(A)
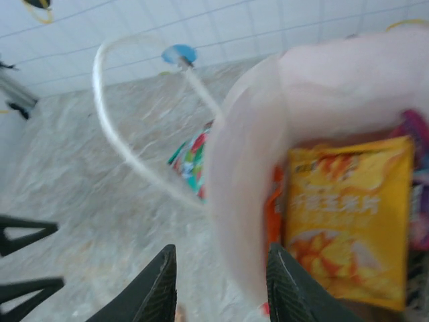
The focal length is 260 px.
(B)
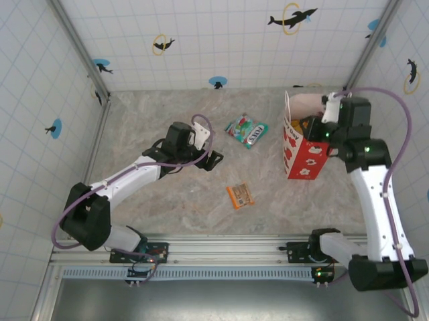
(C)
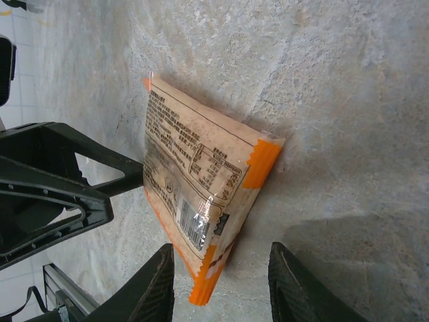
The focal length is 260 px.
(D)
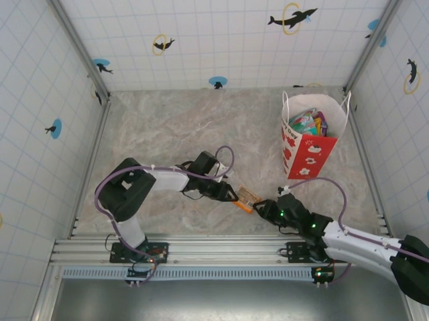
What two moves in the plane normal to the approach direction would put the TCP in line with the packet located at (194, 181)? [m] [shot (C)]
Left 0.012 meters, up 0.017 meters.
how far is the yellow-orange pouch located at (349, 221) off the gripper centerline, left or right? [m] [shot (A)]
Right 0.114 meters.
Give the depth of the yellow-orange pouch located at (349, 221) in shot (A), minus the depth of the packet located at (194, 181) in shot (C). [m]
0.124 meters.
